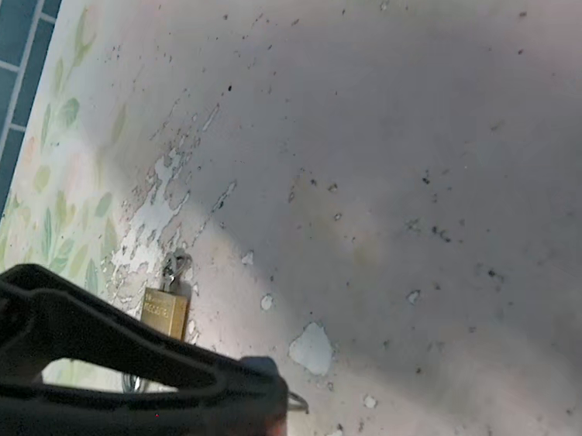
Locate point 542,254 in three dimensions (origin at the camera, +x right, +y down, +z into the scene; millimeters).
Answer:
(65, 10, 144)

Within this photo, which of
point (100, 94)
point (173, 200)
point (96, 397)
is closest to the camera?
point (96, 397)

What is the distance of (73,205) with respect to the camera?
1.338 feet

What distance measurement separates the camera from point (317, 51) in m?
0.223

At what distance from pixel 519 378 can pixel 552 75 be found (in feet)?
0.251

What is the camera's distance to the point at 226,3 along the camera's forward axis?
284 mm

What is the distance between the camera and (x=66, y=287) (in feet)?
0.420

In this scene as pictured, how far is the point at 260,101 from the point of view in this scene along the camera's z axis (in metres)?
0.247

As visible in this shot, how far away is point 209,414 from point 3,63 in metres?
0.607

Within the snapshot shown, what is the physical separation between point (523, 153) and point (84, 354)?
0.419 feet

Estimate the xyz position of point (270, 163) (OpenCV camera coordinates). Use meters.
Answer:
(-0.010, -0.021, 0.233)

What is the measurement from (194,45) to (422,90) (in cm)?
16.4

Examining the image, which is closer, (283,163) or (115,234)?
(283,163)

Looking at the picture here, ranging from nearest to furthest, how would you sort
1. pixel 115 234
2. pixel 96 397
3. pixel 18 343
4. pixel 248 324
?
pixel 96 397 → pixel 18 343 → pixel 248 324 → pixel 115 234

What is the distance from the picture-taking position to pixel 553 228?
5.65 inches

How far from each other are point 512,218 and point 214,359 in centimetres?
9.1

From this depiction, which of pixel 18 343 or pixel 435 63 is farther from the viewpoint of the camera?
pixel 435 63

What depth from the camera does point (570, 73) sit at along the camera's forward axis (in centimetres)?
14.9

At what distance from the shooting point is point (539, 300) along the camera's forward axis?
142 millimetres

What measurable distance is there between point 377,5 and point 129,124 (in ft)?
0.675

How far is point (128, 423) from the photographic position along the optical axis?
9.1cm

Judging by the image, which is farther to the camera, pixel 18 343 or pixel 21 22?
pixel 21 22

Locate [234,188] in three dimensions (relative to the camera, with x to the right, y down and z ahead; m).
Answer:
(-0.028, -0.012, 0.250)
